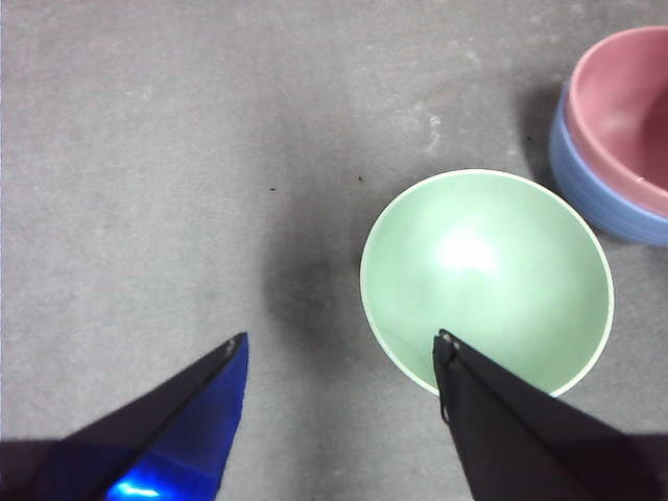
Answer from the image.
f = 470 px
### How far does the green bowl @ (478, 255) lie from the point of view of this shot?
35.8 centimetres

### Robot, how far are your fingertips from the blue bowl @ (606, 209)?
25.5 centimetres

### What's the lateral misalignment of the green bowl @ (478, 255) relative to the jaws?
right: 10.3 centimetres

